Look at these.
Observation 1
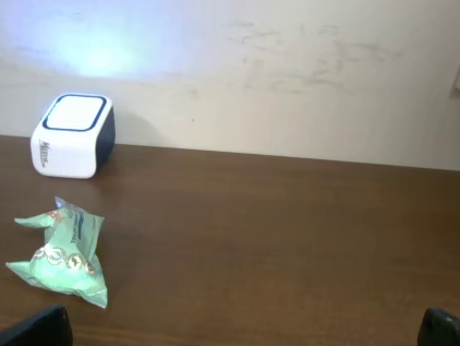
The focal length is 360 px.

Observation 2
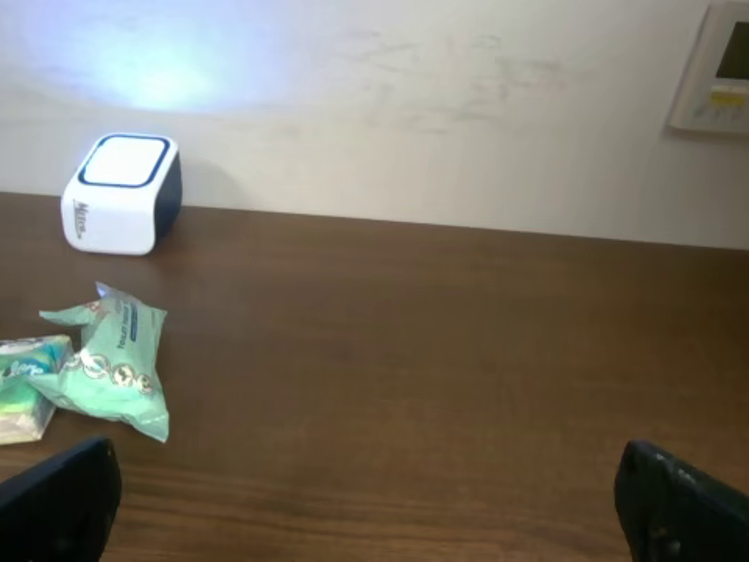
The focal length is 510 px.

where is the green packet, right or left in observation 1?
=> Left
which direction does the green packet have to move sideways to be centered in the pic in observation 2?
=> Right
